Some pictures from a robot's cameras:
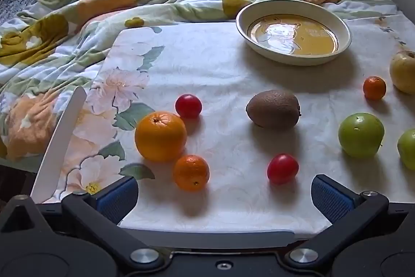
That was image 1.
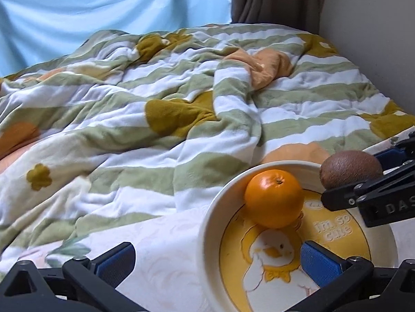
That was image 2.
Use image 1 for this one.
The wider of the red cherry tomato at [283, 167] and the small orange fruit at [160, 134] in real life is the small orange fruit.
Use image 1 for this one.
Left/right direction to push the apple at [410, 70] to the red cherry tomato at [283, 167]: left.
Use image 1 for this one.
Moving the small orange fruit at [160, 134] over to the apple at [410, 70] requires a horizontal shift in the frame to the right.
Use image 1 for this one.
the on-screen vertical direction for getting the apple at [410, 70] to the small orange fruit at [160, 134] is down
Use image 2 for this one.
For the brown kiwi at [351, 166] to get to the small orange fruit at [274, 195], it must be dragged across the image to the left.
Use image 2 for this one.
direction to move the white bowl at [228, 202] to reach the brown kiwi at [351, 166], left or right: right
